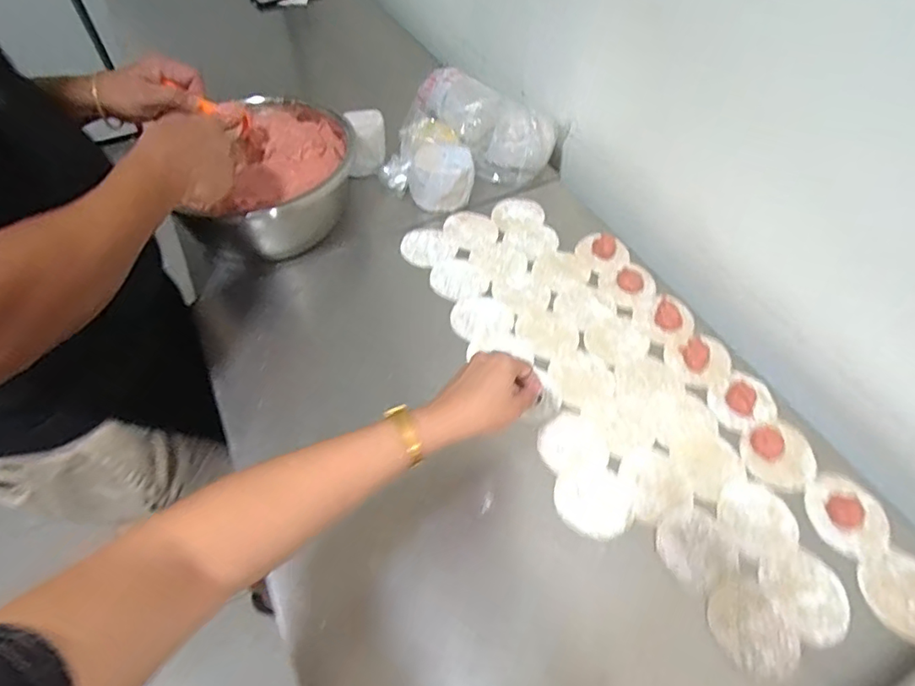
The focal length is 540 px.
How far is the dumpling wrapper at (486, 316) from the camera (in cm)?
73.3
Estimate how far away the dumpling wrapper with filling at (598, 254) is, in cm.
79.7
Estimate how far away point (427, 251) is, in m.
0.805
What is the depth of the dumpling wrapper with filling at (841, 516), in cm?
56.2
